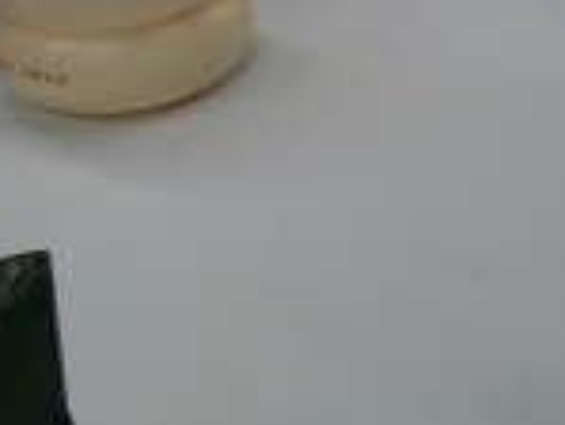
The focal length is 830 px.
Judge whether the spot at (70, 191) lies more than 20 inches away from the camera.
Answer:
no
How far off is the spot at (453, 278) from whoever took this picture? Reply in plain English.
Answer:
Somewhere near 8.6 inches.
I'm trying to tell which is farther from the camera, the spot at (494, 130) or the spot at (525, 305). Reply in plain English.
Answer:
It would be the spot at (494, 130).
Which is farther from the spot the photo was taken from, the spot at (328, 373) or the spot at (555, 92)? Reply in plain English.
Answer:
I think the spot at (555, 92).
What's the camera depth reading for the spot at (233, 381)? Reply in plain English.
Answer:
It's roughly 7.8 inches from the lens.
